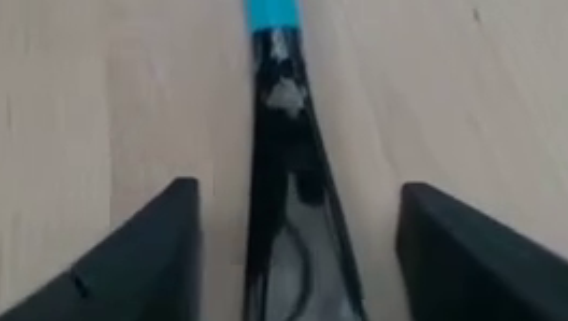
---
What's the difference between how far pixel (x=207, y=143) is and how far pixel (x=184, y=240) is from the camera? About 21 mm
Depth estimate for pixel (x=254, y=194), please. About 99 mm
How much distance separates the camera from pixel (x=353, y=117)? About 110 mm
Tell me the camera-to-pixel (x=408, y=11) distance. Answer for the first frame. About 125 mm
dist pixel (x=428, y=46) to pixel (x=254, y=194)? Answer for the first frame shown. About 44 mm
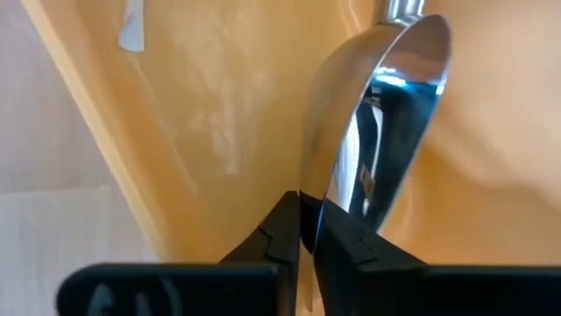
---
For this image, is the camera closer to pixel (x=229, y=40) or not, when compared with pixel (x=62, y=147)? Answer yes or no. No
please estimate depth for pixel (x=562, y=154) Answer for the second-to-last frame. About 113 mm
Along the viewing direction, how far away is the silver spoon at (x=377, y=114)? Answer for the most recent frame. About 127 mm
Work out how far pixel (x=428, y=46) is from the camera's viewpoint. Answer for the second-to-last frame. About 122 mm
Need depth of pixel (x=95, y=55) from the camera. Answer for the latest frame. About 110 mm
